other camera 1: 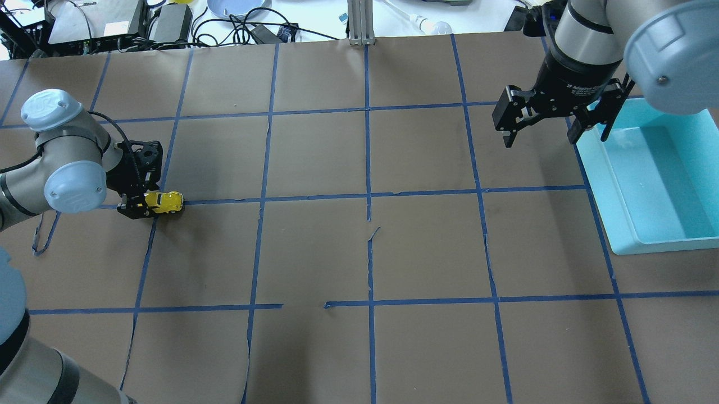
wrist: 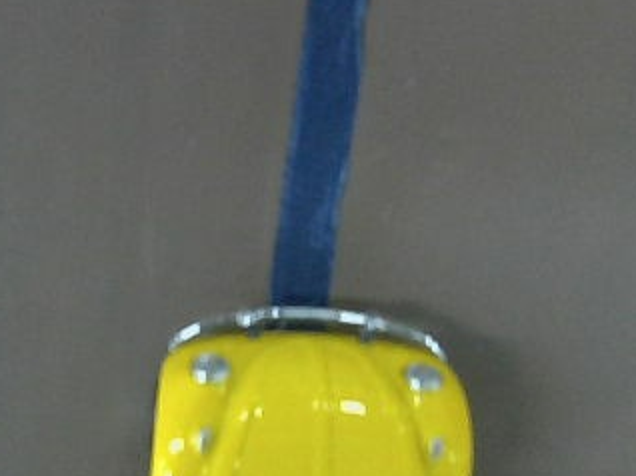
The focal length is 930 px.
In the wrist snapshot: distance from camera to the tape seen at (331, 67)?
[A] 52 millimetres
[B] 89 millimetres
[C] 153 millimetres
C
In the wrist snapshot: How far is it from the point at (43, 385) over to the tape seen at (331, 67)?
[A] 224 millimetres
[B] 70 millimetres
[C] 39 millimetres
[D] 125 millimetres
B
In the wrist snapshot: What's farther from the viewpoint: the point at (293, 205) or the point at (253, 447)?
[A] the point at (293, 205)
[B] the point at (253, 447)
A
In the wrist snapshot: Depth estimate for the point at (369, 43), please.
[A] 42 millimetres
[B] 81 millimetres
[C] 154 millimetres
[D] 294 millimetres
C
